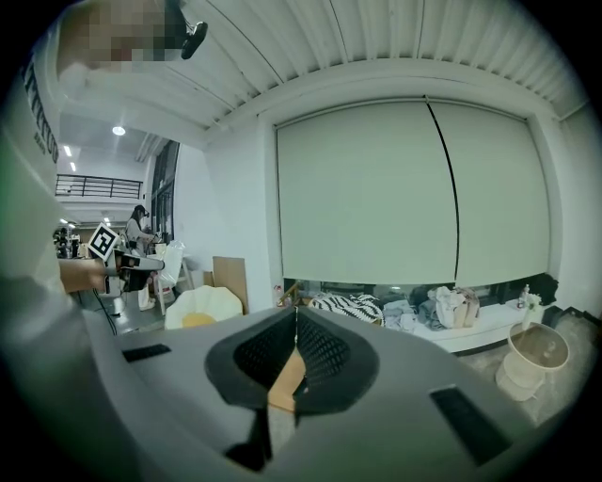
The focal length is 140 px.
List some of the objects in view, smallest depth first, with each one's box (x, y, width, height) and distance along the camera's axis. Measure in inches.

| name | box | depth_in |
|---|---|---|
| black white striped cloth | [309, 295, 74, 28] | 32.1 |
| gray clothing | [383, 298, 31, 31] | 44.0 |
| white flower cushion | [165, 286, 78, 43] | 58.5 |

